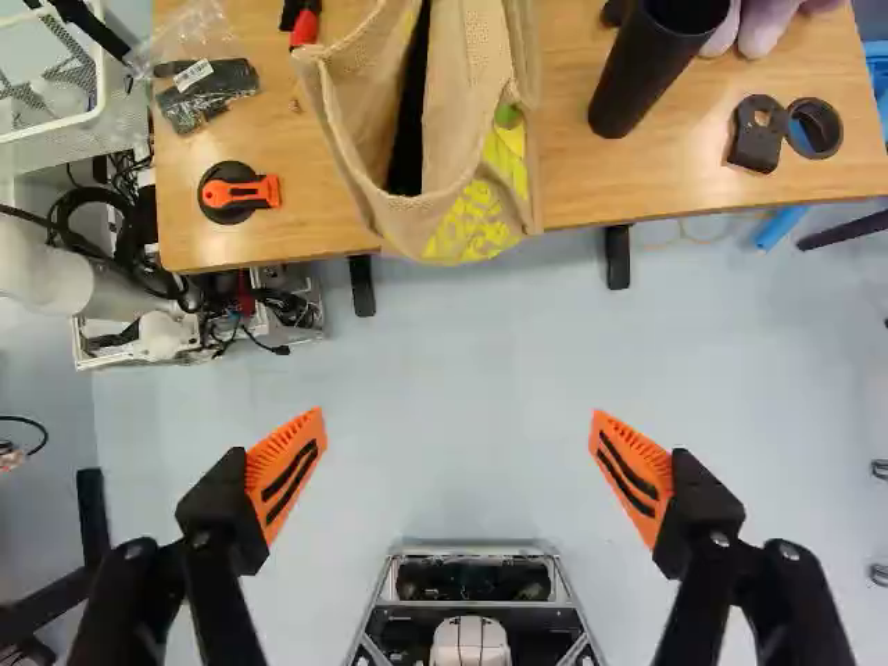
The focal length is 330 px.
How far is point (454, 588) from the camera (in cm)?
105.8
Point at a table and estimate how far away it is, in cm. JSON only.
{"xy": [572, 186], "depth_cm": 44.5}
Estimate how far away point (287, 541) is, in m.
1.14
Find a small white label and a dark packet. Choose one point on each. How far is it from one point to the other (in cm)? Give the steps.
Small white label: at (192, 74), depth: about 44.7 cm
Dark packet: at (211, 104), depth: about 45.0 cm
Difference across the image: about 5.1 cm
Depth difference = 45.0 - 44.7 = 0.3 cm
Total distance = sqrt(difference across the image^2 + depth difference^2) = sqrt(5.1^2 + 0.3^2) = 5.1 cm
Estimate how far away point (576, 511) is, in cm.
109.8
